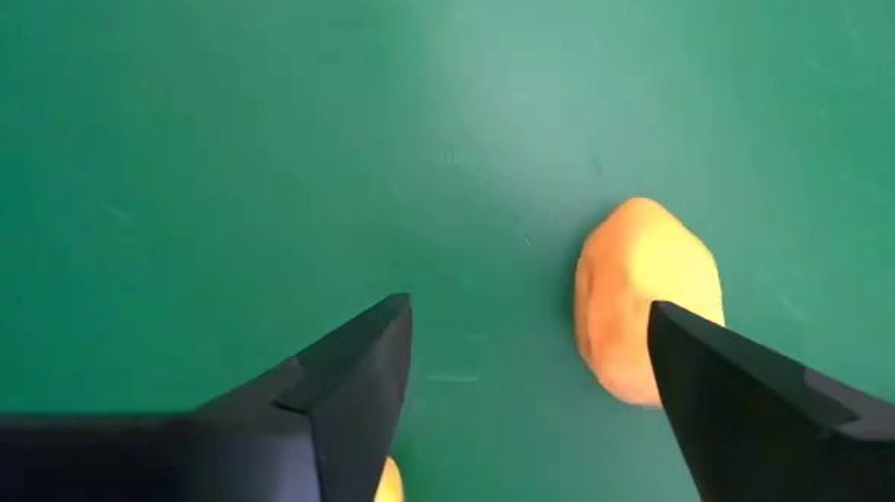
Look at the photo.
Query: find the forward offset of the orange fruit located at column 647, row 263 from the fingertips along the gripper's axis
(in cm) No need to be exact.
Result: 6
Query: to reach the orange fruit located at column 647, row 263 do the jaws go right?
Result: Yep
